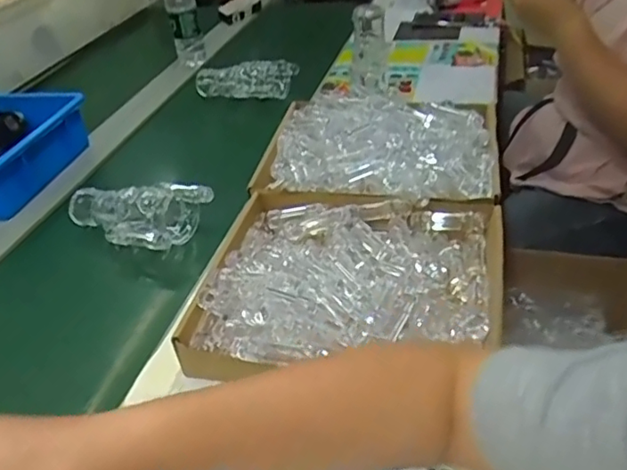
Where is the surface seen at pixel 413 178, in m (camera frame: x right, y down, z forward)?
(0.126, -0.071, 0.742)

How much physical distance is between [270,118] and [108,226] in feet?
1.63

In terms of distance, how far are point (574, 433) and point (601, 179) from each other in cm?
71.5

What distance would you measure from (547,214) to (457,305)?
40.5 centimetres

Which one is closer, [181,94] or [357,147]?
[357,147]

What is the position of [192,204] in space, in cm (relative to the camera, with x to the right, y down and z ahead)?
(-17.0, -4.3, 83.1)

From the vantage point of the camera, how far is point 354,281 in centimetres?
60.9

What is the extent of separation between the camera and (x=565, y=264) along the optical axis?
0.82 metres

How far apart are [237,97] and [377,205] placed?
0.58 meters

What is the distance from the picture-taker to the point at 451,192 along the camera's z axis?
723 millimetres

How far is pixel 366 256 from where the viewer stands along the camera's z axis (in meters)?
0.67

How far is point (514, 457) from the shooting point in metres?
0.33

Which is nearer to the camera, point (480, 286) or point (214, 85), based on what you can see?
point (480, 286)

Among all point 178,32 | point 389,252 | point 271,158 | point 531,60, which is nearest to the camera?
point 389,252

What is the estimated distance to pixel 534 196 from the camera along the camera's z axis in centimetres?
99.5

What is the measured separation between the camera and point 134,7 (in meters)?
1.79

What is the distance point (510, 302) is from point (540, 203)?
0.21 m

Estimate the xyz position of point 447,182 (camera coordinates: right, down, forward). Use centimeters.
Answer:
(16.4, -6.4, 72.5)

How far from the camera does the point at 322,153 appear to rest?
2.664 ft

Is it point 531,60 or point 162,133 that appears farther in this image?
point 531,60

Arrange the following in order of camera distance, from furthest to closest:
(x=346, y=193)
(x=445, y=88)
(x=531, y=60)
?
(x=531, y=60) > (x=445, y=88) > (x=346, y=193)

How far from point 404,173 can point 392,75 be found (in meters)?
0.57

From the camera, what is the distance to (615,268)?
0.79 m
